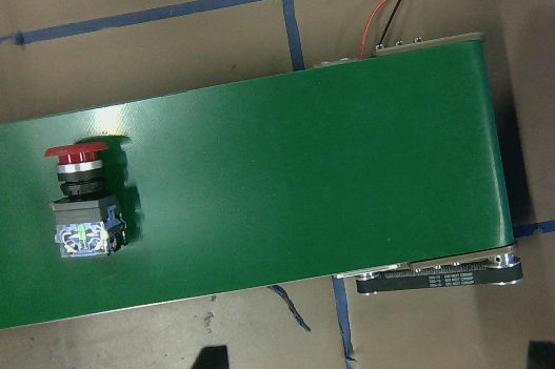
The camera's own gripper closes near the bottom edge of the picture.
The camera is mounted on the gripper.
[INFO] left-right and up-down from the gripper's centerline to the red mushroom-capped push-button at (82, 152): 19.2 centimetres left and 6.0 centimetres up
[INFO] the red mushroom-capped push-button at (82, 152) depth: 34.0 centimetres
